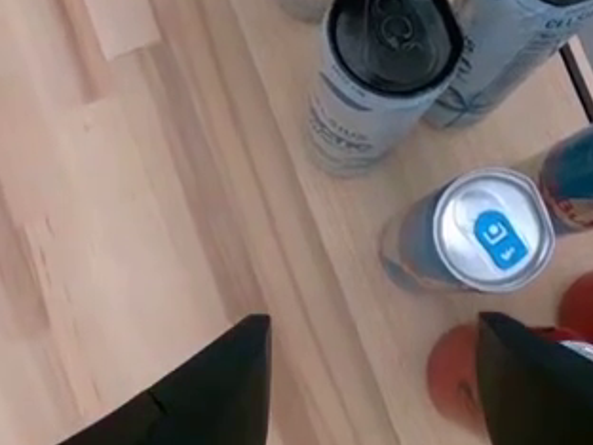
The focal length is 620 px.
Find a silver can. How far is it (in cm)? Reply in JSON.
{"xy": [468, 242], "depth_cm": 25.7}
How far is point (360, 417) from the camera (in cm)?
42.0
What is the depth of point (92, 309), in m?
0.41
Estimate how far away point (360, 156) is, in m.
0.33
